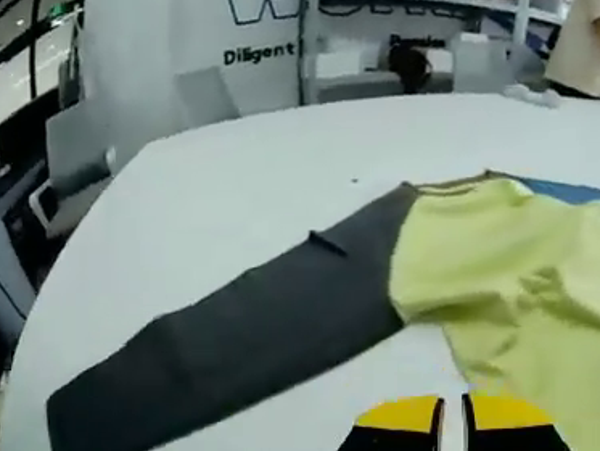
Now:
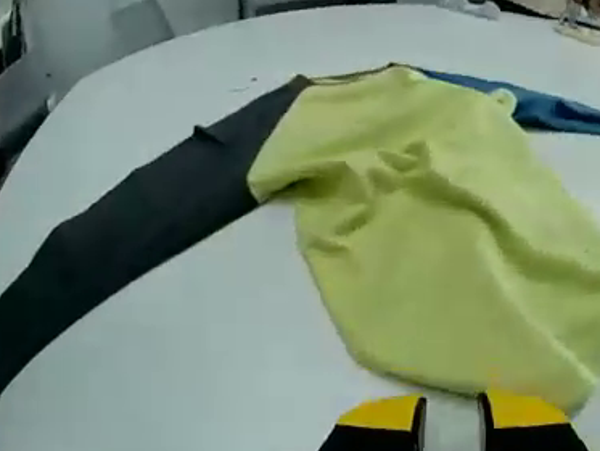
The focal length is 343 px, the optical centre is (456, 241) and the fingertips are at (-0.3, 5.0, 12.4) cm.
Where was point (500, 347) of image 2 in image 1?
out of view
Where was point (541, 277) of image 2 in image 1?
out of view
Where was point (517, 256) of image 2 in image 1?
out of view
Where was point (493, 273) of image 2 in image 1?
out of view
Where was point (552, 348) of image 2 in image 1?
out of view
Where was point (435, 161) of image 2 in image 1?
[567, 286]
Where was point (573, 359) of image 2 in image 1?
out of view
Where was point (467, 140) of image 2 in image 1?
[586, 261]
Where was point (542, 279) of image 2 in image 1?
out of view
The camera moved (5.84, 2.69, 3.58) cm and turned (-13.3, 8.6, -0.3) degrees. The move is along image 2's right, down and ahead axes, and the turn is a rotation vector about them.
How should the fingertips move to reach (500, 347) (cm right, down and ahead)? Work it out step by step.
Match in image 1: out of view, so can't triangulate
Estimated depth: about 15.4 cm
Right of the camera: about 2.1 cm
Down from the camera: about 5.0 cm
From the fingertips = (right, down, depth) - fingertips = (2.1, 5.0, 15.4) - (-0.3, 5.0, 12.4) = (2.4, 0.0, 3.0) cm
Between the fingers? no
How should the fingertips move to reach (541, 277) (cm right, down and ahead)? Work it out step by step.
Match in image 1: out of view, so can't triangulate
Estimated depth: about 18.8 cm
Right of the camera: about 4.8 cm
Down from the camera: about 2.1 cm
From the fingertips = (right, down, depth) - fingertips = (4.8, 2.1, 18.8) - (-0.3, 5.0, 12.4) = (5.1, -2.9, 6.4) cm
Between the fingers? no
